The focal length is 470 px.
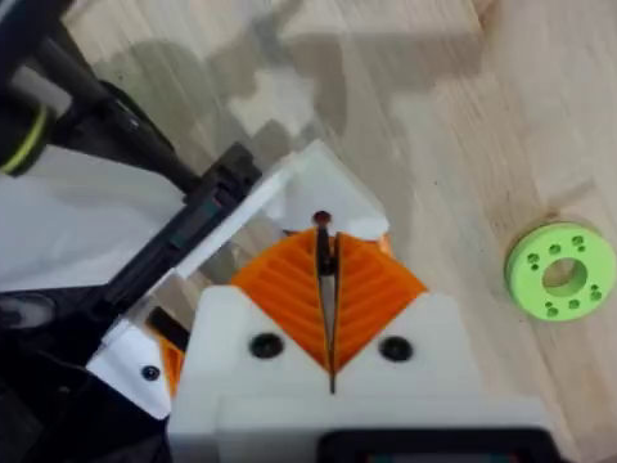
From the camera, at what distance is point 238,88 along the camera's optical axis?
376 millimetres

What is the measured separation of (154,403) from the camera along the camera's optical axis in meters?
0.262

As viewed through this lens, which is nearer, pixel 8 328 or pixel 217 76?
pixel 217 76

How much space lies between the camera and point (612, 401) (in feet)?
1.523

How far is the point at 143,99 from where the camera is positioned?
1.255 feet

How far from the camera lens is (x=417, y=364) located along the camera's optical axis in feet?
0.432

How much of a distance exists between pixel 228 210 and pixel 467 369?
0.121 metres

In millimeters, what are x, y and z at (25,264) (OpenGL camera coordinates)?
(-98, -11, -164)

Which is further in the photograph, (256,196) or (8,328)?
(8,328)

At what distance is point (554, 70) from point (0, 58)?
0.382 m

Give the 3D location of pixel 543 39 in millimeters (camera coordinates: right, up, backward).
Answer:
(179, 147, -353)

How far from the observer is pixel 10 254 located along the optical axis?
15.5 centimetres

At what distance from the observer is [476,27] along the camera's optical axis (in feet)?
1.156

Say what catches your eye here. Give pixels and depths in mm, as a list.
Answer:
- holder [525, 286]: 402 mm

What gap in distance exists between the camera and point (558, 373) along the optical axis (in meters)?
0.455

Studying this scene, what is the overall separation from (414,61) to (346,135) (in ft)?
0.255

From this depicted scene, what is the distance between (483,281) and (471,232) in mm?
50

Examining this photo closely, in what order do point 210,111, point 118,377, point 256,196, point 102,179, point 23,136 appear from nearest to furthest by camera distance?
point 23,136 < point 102,179 < point 256,196 < point 118,377 < point 210,111
